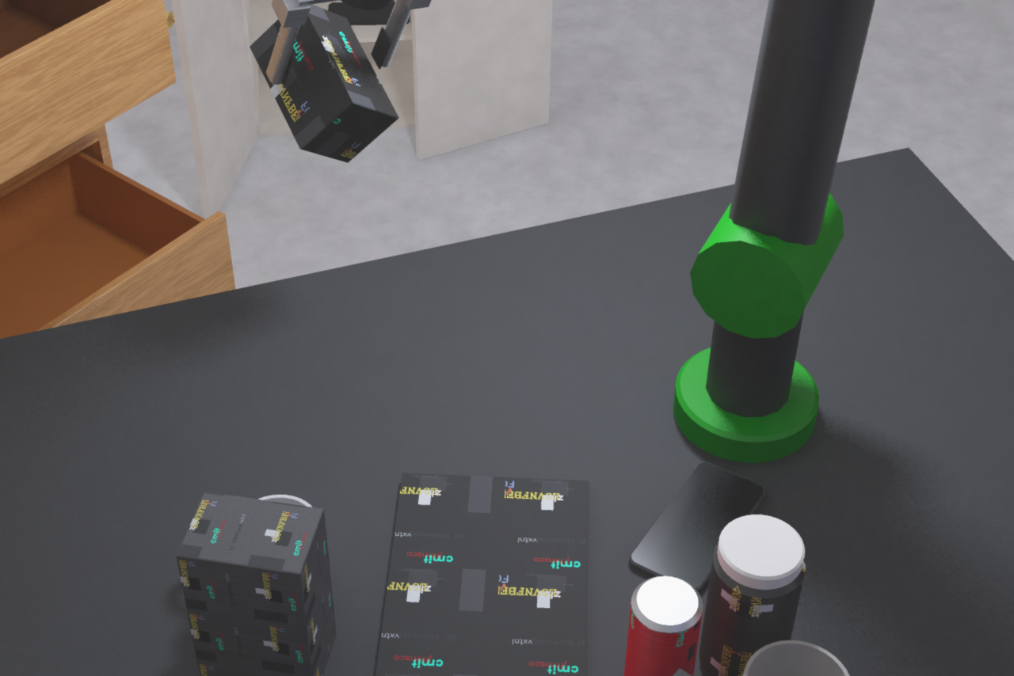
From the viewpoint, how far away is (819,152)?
4.147 ft

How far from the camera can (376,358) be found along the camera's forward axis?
156.6 centimetres

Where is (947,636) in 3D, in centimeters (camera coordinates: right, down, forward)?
(36.5, 24.7, 132.2)

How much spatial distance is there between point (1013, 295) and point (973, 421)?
202mm

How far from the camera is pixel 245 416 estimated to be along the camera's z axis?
1.505 meters

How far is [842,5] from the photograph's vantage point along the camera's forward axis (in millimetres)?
1170

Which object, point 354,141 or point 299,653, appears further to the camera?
point 354,141

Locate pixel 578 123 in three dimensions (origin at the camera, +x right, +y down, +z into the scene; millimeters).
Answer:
(135, -404, 2997)

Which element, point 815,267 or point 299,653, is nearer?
point 299,653

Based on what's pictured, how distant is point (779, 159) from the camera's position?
4.163ft

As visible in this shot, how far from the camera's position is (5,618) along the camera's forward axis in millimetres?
1326

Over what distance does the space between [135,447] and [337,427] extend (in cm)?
18.6

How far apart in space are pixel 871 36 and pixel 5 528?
2.320 meters

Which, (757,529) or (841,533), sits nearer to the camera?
(757,529)

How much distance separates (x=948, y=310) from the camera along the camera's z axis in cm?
162.9

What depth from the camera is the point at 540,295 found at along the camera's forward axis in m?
1.640

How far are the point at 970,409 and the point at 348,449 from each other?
592 millimetres

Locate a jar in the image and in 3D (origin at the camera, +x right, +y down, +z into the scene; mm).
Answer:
(750, 592), at (182, 190, 1193)
